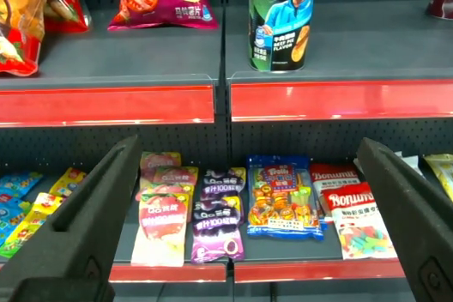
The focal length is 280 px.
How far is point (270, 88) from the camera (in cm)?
28.8
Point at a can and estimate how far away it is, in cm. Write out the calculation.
Location: (279, 16)
Edge pixels: (249, 35), (308, 35)
Apparent size = 308 - 249 = 59 px
True size ≈ 6.2 cm
Depth = focal length · true size / apparent size = 280 · 6.2 / 59 = 29.4 cm
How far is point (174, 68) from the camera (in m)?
0.318
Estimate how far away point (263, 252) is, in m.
0.589
